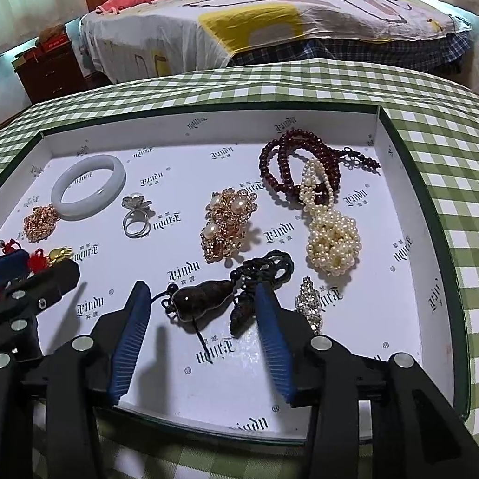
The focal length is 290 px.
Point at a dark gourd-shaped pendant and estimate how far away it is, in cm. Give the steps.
Pixel: (191, 303)
Edge pixels: (197, 285), (200, 318)
Apparent size = √((200 − 197)² + (318 − 285)²) = 33 px
Physical size ≈ 1.6 cm
Distance = focal length × physical size / apparent size = 290 × 1.6 / 33 = 14.1 cm
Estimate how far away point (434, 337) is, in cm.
9.0
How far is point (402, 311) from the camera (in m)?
0.115
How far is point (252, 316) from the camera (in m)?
0.134
